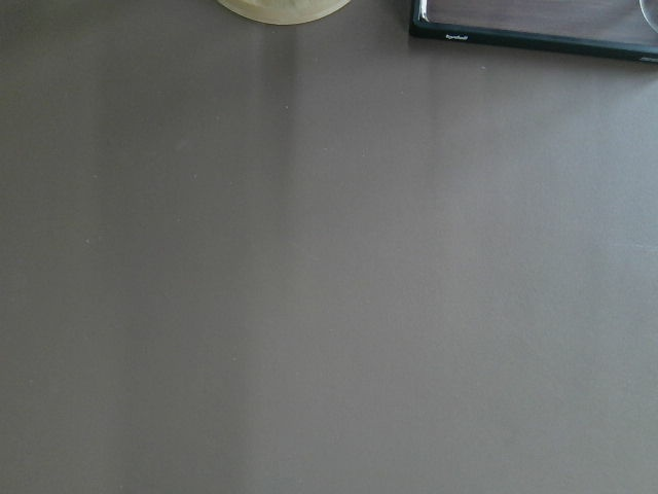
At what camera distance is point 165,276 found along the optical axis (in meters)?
0.338

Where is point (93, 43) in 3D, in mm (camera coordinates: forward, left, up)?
(338, 169, 144)

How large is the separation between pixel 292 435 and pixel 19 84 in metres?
0.317

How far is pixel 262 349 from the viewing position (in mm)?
340

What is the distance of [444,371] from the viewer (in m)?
0.343

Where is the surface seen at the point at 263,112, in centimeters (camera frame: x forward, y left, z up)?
(34.1, 4.8, 9.5)

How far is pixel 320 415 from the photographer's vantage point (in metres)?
0.340

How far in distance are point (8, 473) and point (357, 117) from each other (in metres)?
0.354

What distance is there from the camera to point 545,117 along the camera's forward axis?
0.347 meters

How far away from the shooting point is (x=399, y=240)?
13.51 inches

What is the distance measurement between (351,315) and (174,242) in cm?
13.7

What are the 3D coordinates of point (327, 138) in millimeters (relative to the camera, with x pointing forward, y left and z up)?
(342, 2, 77)

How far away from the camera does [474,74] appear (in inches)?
13.61

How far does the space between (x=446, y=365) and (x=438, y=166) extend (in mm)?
144

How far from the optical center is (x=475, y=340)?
0.344 m

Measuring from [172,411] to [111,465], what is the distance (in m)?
0.057

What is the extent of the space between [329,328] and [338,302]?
0.020 meters

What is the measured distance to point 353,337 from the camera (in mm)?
342
